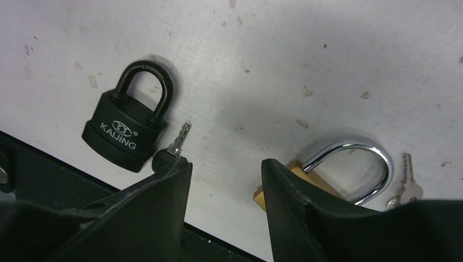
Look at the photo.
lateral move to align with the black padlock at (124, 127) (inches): left 3
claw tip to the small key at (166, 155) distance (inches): 3
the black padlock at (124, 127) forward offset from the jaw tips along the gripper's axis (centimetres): 4
